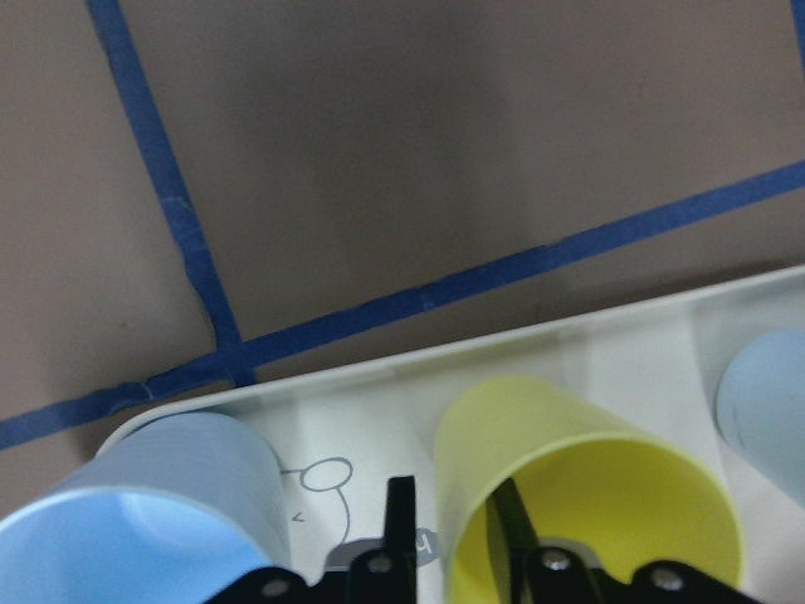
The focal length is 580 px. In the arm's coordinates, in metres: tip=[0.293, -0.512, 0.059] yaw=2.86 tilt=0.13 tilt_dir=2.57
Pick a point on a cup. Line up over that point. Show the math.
Cup: pixel (171, 515)
Where the gripper would land: (450, 513)
Error right in the image ≈ -0.089 m
Error up in the image ≈ -0.022 m
Image right, in the arm's axes = (cos(yaw), sin(yaw)) = (cos(2.86), sin(2.86)) = (-0.961, 0.278)
Image up, in the arm's axes = (-sin(yaw), cos(yaw)) = (-0.278, -0.961)
Move = error right * image right + error up * image up = -0.089 * (-0.961, 0.278) + (-0.022) * (-0.278, -0.961) = (0.092, -0.004) m
Goal = tip + move = (0.293, -0.512) + (0.092, -0.004) = (0.385, -0.516) m
Distance to move = sqrt(0.092^2 + (-0.004)^2) = 0.092 m
Lined up to begin with (within 0.02 m)? 0.092 >= 0.02, so no
